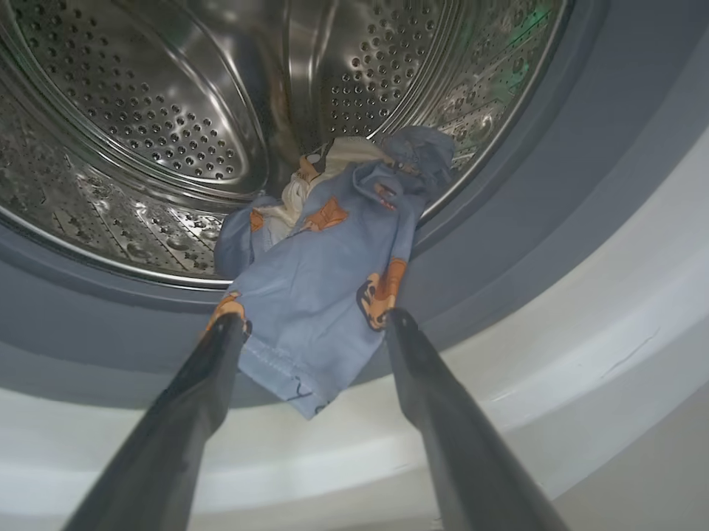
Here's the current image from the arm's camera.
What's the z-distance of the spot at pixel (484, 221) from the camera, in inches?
6.6 inches

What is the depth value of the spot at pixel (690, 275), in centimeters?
15.9 centimeters

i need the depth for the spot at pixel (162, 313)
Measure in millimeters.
185 millimeters

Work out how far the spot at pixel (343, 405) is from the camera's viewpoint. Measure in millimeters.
202 millimeters

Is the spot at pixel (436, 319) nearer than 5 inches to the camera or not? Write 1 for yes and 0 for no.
0

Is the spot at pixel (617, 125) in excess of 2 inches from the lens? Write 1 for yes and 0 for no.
1

